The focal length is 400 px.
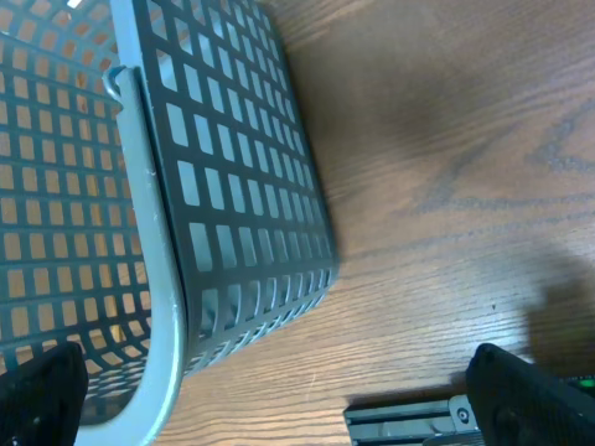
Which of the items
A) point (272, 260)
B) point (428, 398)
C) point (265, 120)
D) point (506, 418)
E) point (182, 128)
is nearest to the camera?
point (506, 418)

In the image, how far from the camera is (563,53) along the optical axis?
334mm

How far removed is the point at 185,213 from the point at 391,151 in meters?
0.27

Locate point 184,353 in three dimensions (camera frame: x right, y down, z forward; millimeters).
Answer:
(-45, 51, 155)

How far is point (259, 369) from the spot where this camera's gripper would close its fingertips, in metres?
0.39

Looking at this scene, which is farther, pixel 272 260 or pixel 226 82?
pixel 226 82

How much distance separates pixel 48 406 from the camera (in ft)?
0.26

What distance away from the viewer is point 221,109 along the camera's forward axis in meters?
0.27

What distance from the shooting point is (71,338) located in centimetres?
32.5

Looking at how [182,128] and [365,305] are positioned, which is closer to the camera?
[182,128]

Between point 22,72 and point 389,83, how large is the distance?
349mm

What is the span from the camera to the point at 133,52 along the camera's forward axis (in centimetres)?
19.3

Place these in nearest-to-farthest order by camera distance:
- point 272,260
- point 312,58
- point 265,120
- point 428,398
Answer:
point 272,260 < point 265,120 < point 428,398 < point 312,58

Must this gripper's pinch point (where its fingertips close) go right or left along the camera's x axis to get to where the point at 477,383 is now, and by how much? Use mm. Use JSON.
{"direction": "right", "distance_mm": 47}

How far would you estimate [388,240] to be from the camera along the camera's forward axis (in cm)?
39.6

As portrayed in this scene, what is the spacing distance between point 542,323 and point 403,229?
0.13 m

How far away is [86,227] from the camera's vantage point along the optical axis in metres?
0.37

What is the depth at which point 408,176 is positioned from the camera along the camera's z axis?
38.9 cm

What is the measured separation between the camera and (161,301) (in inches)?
6.26

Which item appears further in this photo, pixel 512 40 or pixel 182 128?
pixel 512 40

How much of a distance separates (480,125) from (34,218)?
391 mm

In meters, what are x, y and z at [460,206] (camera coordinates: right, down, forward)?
(0.144, -0.015, 0.367)

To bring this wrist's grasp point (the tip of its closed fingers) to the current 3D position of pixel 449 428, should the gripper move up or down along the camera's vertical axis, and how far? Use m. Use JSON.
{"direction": "down", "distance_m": 0.138}

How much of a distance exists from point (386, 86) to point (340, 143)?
71mm

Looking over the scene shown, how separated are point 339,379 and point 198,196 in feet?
0.96

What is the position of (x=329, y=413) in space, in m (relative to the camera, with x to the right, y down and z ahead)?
(0.032, 0.197, 0.418)

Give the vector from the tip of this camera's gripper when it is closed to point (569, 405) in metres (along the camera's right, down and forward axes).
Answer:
(0.050, -0.005, -0.029)
